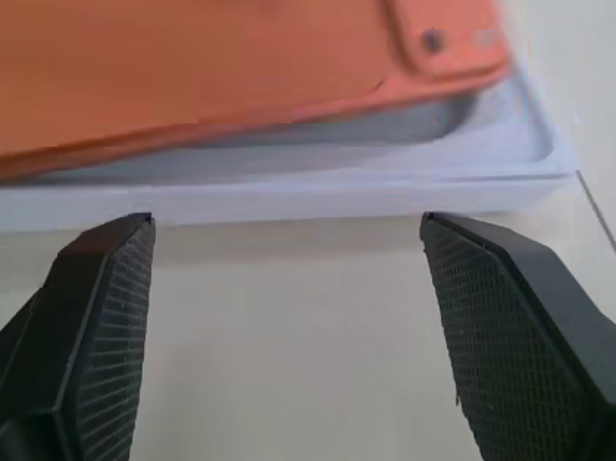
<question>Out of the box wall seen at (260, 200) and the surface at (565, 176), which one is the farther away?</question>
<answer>the surface at (565, 176)</answer>
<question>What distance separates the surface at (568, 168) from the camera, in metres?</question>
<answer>Close to 0.205 m.</answer>
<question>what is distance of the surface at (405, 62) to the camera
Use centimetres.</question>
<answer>I'd say 16.0 cm.</answer>
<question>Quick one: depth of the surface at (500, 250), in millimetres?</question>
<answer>Somewhere near 79 mm.</answer>
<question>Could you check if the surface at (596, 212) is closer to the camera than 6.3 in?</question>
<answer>No</answer>
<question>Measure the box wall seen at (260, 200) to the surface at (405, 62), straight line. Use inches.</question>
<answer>They're about 2.2 in apart.</answer>
